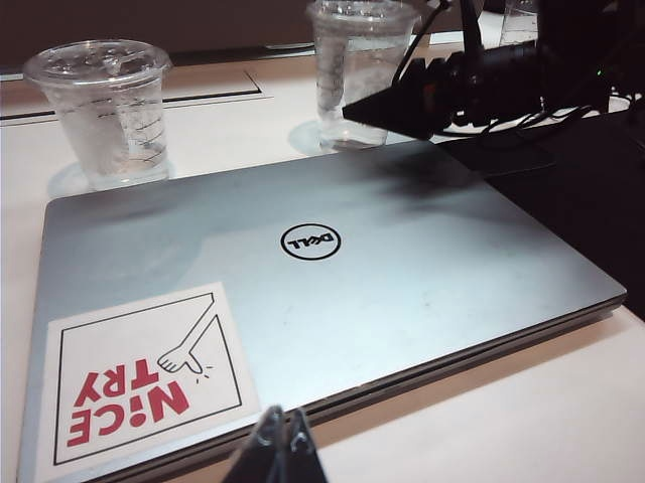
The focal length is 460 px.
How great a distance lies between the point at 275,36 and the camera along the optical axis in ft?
2.20

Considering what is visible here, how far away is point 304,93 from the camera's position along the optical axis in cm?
58.3

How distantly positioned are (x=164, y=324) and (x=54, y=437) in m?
0.07

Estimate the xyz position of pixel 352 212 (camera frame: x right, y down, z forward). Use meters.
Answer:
(0.015, -0.022, 0.335)

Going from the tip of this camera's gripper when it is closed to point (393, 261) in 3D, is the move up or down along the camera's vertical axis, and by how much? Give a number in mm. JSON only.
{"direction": "up", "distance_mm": 26}

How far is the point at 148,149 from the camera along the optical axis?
1.142ft

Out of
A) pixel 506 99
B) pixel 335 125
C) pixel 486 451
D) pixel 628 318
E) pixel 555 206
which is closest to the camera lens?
pixel 486 451

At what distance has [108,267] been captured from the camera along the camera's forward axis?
0.921ft

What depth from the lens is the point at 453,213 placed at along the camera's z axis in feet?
1.11

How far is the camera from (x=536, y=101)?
331 mm

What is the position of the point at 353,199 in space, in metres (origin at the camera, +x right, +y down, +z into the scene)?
(0.017, -0.033, 0.349)

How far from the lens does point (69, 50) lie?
322 mm

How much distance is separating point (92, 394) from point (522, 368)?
0.22 meters

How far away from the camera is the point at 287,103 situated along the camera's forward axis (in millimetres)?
553

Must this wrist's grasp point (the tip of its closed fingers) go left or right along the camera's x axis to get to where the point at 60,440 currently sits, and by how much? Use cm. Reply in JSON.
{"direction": "left", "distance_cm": 10.4}

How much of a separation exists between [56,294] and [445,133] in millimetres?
385

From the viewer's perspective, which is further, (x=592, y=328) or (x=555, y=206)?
(x=555, y=206)

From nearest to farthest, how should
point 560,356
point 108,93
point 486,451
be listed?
point 486,451
point 560,356
point 108,93

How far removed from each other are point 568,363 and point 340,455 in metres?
0.14

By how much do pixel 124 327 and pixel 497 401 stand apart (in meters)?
0.20

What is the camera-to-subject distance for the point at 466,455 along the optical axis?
21.2cm

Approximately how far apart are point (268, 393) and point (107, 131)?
225mm

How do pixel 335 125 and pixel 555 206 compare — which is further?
pixel 335 125

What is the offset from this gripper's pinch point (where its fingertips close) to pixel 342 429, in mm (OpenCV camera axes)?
(15, 52, 126)

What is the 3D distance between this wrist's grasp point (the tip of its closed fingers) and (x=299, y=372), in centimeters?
13.2

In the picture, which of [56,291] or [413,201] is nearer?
[56,291]

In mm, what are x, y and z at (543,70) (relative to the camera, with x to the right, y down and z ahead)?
(146, -118, 316)
